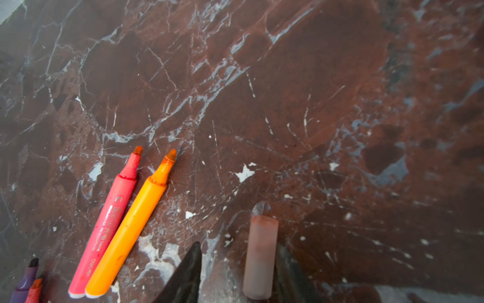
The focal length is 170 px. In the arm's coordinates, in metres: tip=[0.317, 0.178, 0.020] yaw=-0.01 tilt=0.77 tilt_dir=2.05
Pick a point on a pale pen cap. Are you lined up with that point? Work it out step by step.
Pale pen cap: pixel (260, 256)
Where the gripper would land if lowered straight down: (242, 243)
Gap right in the image: about 0.013 m
Gap up in the image: about -0.004 m
Image right, in the arm's axes = (cos(yaw), sin(yaw)) = (cos(-0.01), sin(-0.01)) = (1.000, -0.010)
Image up, in the arm's axes = (-sin(yaw), cos(yaw)) = (0.010, 1.000)
Move = gap right * image right + gap up * image up = 0.013 * (1.000, -0.010) + (-0.004) * (0.010, 1.000) = (0.013, -0.004) m
Target = tip + move = (0.317, 0.178) + (0.013, -0.004) = (0.330, 0.174) m
Length of the move = sqrt(0.013^2 + (-0.004)^2) = 0.014 m
Lined up (within 0.02 m)? 0.014 < 0.02, so yes
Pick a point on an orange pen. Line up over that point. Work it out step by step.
Orange pen: pixel (133, 222)
Where the gripper would land if lowered straight down: (242, 243)
Gap right in the image: about -0.081 m
Gap up in the image: about 0.008 m
Image right, in the arm's axes = (cos(yaw), sin(yaw)) = (cos(-0.01), sin(-0.01)) = (1.000, -0.010)
Image up, in the arm's axes = (-sin(yaw), cos(yaw)) = (0.010, 1.000)
Move = gap right * image right + gap up * image up = -0.081 * (1.000, -0.010) + 0.008 * (0.010, 1.000) = (-0.081, 0.009) m
Target = tip + move = (0.317, 0.178) + (-0.081, 0.009) = (0.236, 0.187) m
Length of the move = sqrt((-0.081)^2 + 0.009^2) = 0.081 m
Lined up before the move (within 0.02 m)? 0.081 >= 0.02, so no
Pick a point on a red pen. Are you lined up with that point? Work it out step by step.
Red pen: pixel (110, 220)
Where the gripper would land if lowered straight down: (242, 243)
Gap right in the image: about -0.108 m
Gap up in the image: about 0.008 m
Image right, in the arm's axes = (cos(yaw), sin(yaw)) = (cos(-0.01), sin(-0.01)) = (1.000, -0.010)
Image up, in the arm's axes = (-sin(yaw), cos(yaw)) = (0.010, 1.000)
Move = gap right * image right + gap up * image up = -0.108 * (1.000, -0.010) + 0.008 * (0.010, 1.000) = (-0.108, 0.009) m
Target = tip + move = (0.317, 0.178) + (-0.108, 0.009) = (0.209, 0.187) m
Length of the move = sqrt((-0.108)^2 + 0.009^2) = 0.108 m
Lined up (within 0.02 m)? 0.108 >= 0.02, so no
